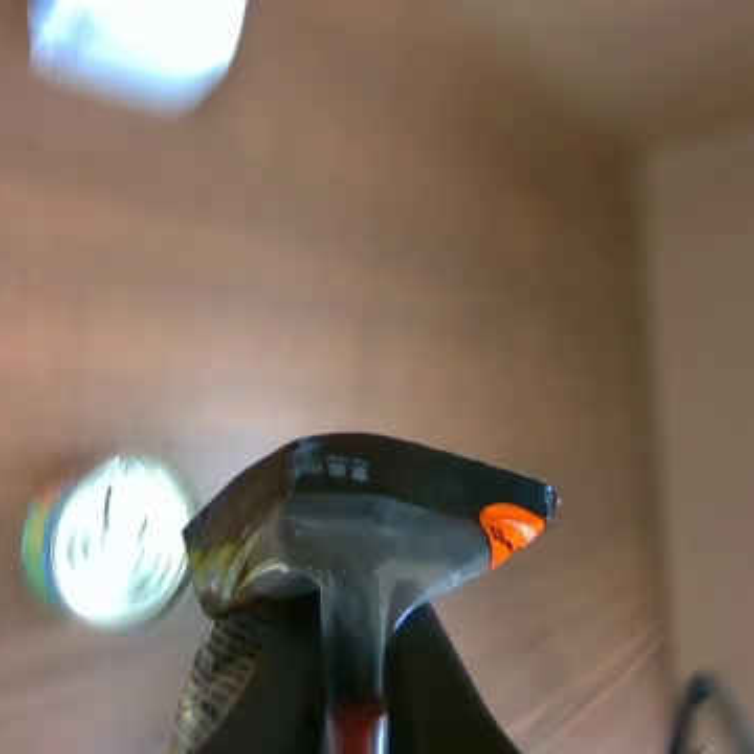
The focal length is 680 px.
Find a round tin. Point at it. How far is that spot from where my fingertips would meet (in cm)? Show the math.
Where the fingertips would meet: pixel (356, 619), depth ≈ 9.5 cm
Round tin: pixel (103, 545), depth ≈ 29.6 cm
Ahead = object depth - fingertip depth = 29.6 - 9.5 = 20.1 cm
Right of the fingertips ≈ -11.2 cm
Down from the fingertips ≈ 3.9 cm
Distance = sqrt(ahead^2 + right^2 + down^2) = sqrt(20.1^2 + (-11.2)^2 + 3.9^2) = 23.3 cm
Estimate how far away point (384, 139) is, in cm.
53.1
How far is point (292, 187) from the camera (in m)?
0.450
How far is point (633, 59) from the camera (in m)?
0.691
